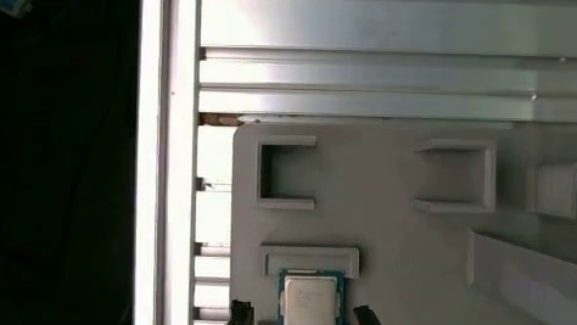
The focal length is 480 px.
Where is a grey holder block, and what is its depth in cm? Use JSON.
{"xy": [459, 167], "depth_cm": 28.5}
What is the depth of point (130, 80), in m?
1.144
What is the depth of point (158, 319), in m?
0.297
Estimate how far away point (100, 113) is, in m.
1.145
